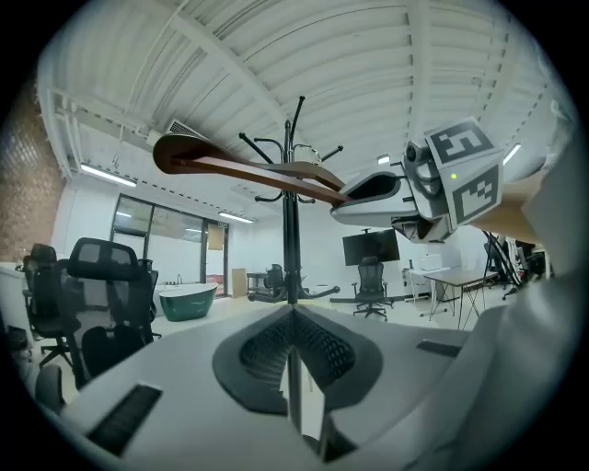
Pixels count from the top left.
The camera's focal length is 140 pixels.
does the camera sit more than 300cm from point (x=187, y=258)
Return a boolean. true
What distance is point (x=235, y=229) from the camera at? ~843cm
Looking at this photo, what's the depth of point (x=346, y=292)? ~574cm
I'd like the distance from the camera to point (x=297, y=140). ~306cm
